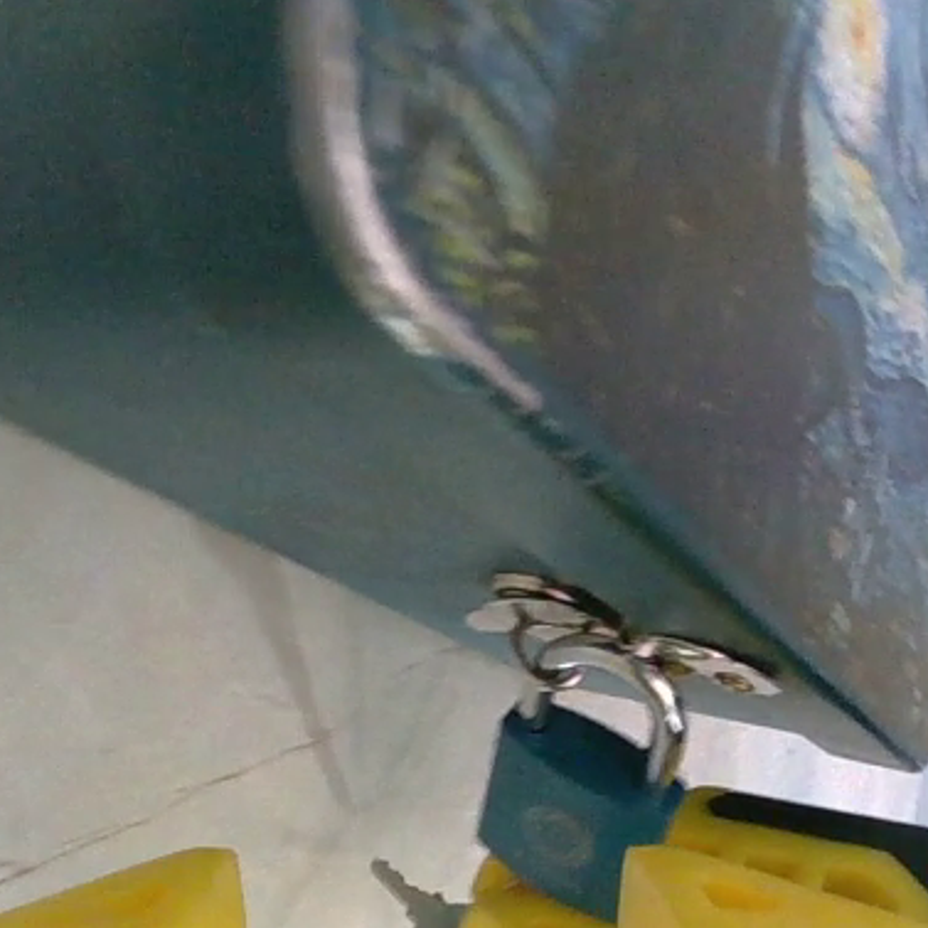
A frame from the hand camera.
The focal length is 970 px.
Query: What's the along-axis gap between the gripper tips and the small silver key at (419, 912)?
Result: ~0.062 m
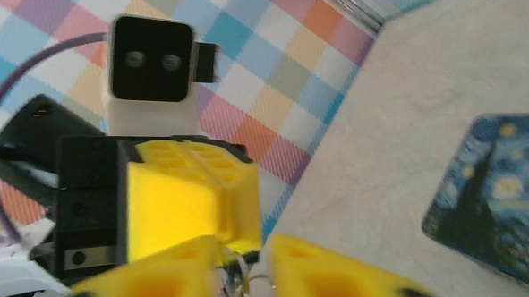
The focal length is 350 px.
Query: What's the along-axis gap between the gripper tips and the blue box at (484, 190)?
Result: ~0.166 m
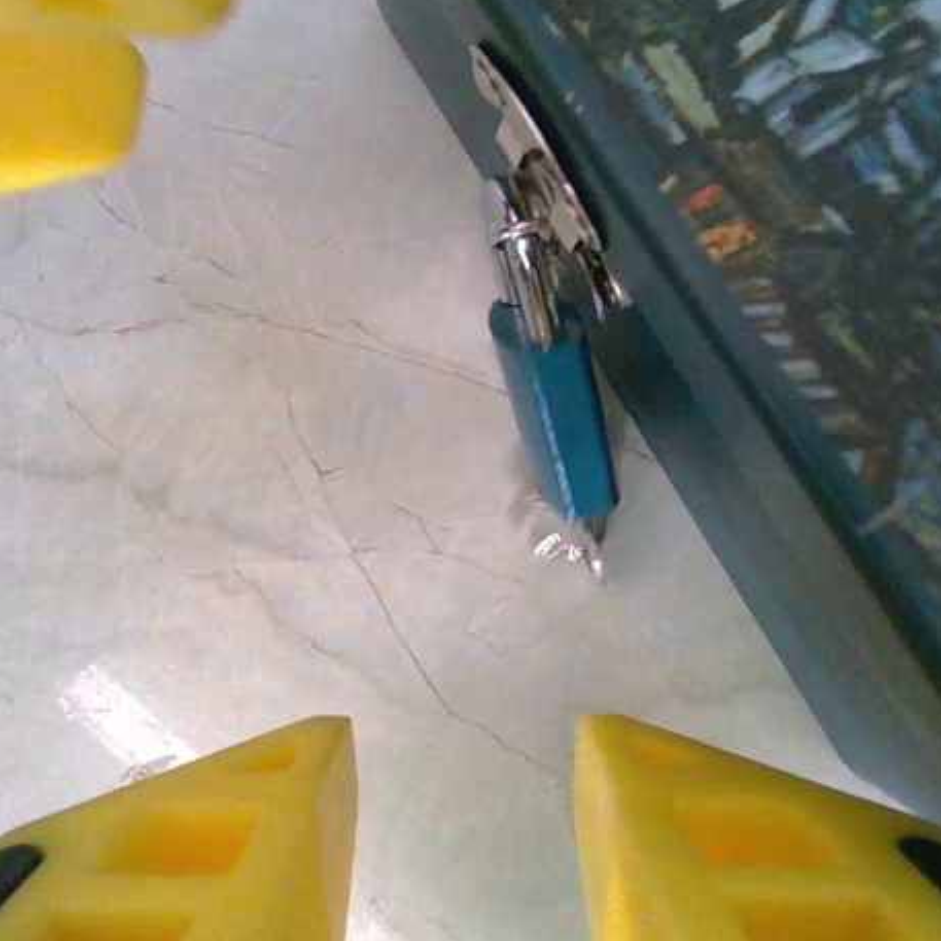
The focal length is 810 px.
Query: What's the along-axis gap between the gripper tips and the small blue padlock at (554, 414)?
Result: ~0.027 m
